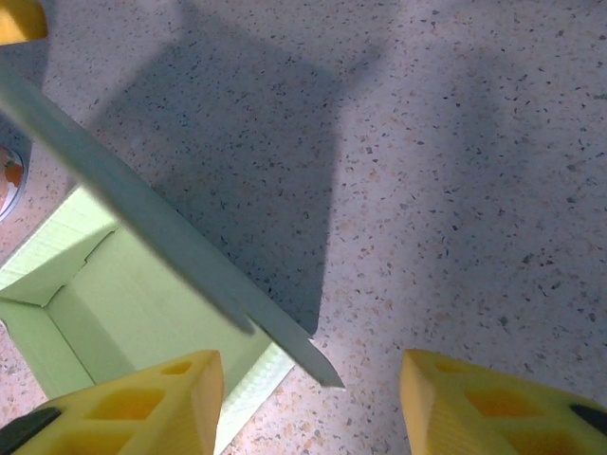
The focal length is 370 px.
From the viewpoint of this shot, is the surface at (450, 158) under 0.12m away? Reply YES or NO. Answer: NO
Estimate how far the surface at (413, 145) lies from the surface at (189, 414) in the physical scene. Answer: 0.180m
Of the two, the surface at (173, 22) and the surface at (329, 140), which is closest to the camera? Answer: the surface at (329, 140)
Of the surface at (413, 145) and the surface at (189, 414), which lies nearer to the camera? Answer: the surface at (189, 414)
From this vantage point, how far off is the surface at (464, 221)? Answer: 0.186m
what is distance between the surface at (173, 22) and the surface at (494, 96) Answer: 0.252m
Along the viewing direction, how far away is the surface at (494, 96)? Answer: 0.204m
